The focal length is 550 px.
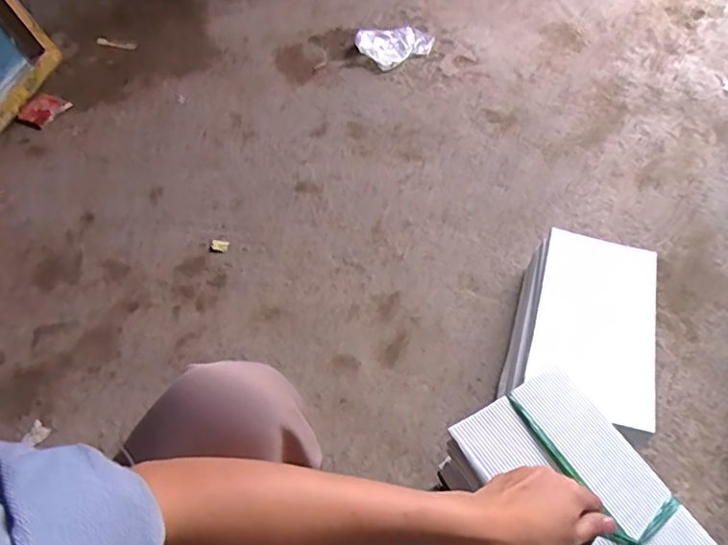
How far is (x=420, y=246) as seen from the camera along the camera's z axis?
899 mm

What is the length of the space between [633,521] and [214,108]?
0.99m

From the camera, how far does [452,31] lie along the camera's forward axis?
1.29 meters

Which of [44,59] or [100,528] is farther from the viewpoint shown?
[44,59]

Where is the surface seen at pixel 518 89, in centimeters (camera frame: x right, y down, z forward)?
(32.9, -39.1, 116.6)

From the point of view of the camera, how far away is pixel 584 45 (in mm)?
1282

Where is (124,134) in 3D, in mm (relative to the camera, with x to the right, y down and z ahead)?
(-471, -271, 1072)

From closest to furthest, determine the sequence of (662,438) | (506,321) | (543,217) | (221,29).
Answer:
(662,438), (506,321), (543,217), (221,29)

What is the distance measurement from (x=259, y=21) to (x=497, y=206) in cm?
74.7

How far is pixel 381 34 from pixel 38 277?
88.0cm

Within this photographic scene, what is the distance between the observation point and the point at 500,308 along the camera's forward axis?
2.709 ft

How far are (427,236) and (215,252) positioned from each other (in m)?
0.35

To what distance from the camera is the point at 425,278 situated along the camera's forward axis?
86.2 centimetres

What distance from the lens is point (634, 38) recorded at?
51.50 inches

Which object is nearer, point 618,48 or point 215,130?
point 215,130

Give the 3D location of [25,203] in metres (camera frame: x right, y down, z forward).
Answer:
(-0.586, -0.119, 0.944)

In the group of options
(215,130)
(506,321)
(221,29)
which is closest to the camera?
(506,321)

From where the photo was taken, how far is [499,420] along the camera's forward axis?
0.49 m

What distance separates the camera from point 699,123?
3.619ft

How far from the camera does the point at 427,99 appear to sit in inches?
44.90

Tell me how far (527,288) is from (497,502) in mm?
491

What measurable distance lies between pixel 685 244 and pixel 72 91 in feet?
3.89

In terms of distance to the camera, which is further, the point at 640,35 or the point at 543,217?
the point at 640,35
